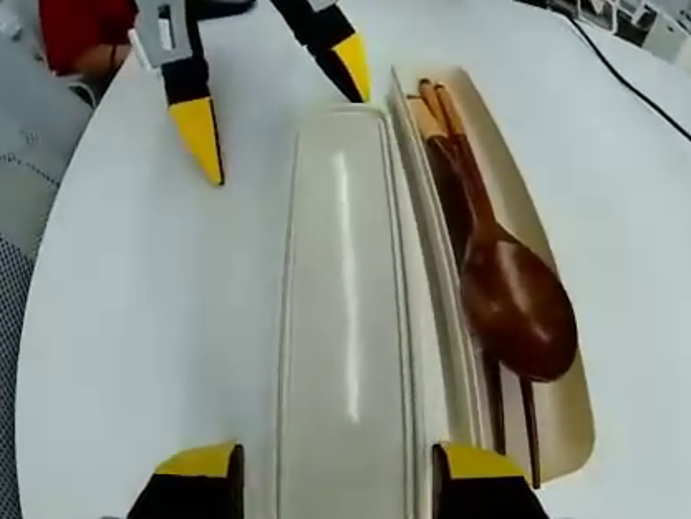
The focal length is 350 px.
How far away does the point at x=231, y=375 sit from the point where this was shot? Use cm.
Close to 13 cm.
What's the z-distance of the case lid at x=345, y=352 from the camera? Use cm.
14 cm from the camera.
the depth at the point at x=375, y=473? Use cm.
11 cm or so.
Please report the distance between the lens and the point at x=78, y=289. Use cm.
The point at x=78, y=289 sits about 15 cm away.
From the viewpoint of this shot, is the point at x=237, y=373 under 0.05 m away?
No.
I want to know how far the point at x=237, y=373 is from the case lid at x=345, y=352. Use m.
Best guess: 0.04 m.
